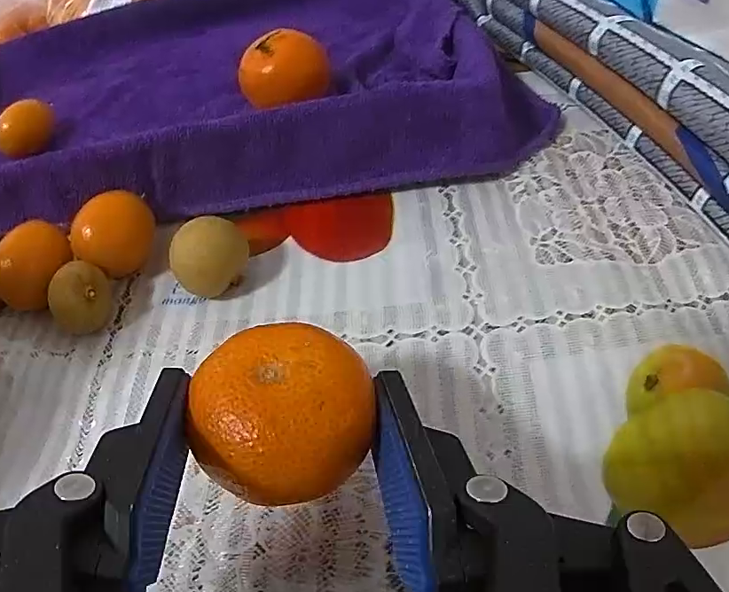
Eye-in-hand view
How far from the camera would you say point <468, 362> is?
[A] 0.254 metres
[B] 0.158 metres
[B]
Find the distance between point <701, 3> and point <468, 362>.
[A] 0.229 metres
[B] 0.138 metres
[A]
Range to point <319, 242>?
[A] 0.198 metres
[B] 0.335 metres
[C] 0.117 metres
[A]
